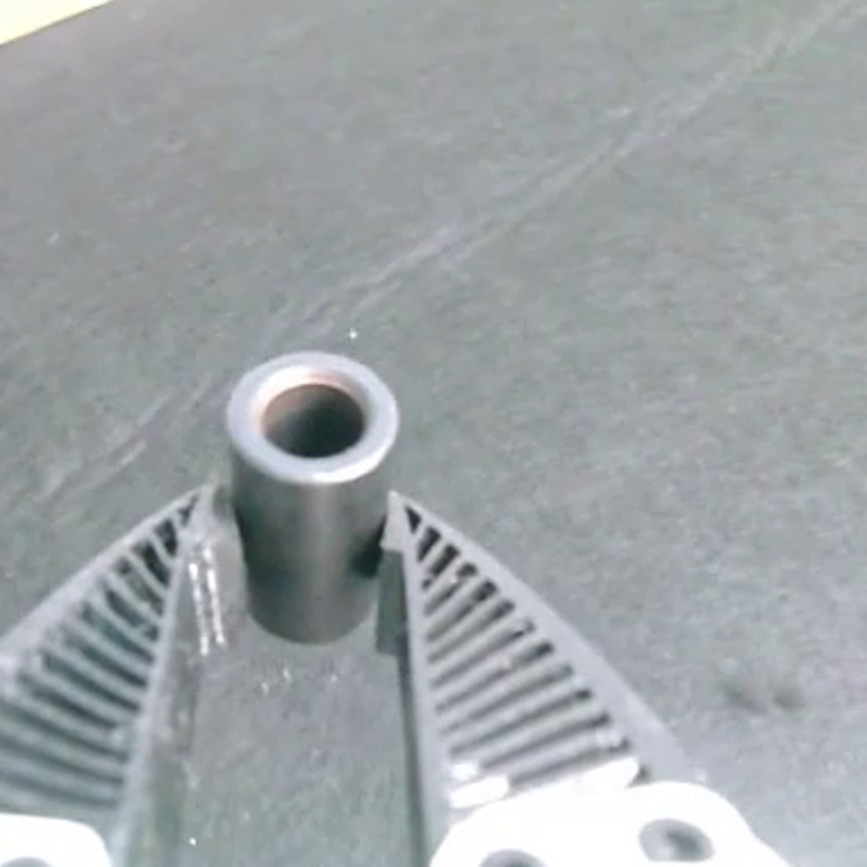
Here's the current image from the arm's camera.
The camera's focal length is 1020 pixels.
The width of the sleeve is 0.7 in.
